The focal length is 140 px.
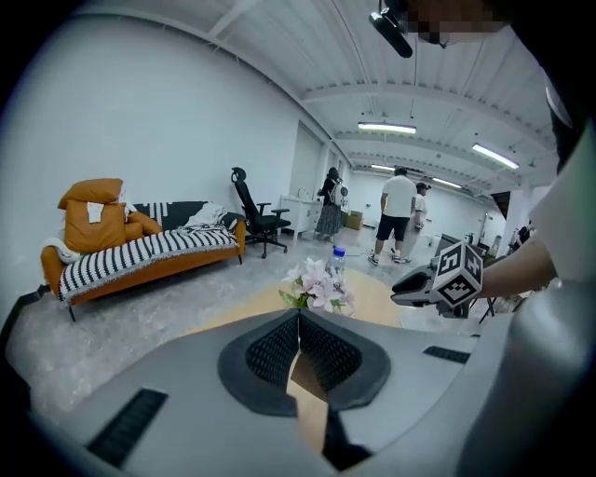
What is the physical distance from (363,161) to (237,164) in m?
4.909

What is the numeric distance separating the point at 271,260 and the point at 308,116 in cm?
324.1

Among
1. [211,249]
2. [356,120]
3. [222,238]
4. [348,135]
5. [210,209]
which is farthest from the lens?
[348,135]

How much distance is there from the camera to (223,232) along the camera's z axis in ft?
4.263

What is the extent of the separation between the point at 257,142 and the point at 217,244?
169.0 cm

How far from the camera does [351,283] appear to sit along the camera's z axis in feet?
2.157

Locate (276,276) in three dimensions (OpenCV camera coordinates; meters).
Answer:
(-0.213, 0.378, 1.451)

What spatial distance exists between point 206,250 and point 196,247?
0.283 ft

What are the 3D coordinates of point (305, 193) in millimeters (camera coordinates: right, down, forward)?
(221, -1096, 3172)

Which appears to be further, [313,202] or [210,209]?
[313,202]

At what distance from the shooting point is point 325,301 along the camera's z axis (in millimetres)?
301

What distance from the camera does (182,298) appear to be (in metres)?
0.875

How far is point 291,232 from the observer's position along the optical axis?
9.977ft

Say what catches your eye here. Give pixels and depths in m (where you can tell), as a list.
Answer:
- orange sofa [156,277]
- office chair [252,220]: 1.689 m

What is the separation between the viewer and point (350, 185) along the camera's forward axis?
5373 millimetres

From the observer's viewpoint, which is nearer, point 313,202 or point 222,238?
point 222,238

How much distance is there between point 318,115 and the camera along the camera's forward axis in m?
2.573

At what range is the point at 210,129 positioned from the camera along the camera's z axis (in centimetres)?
125.7
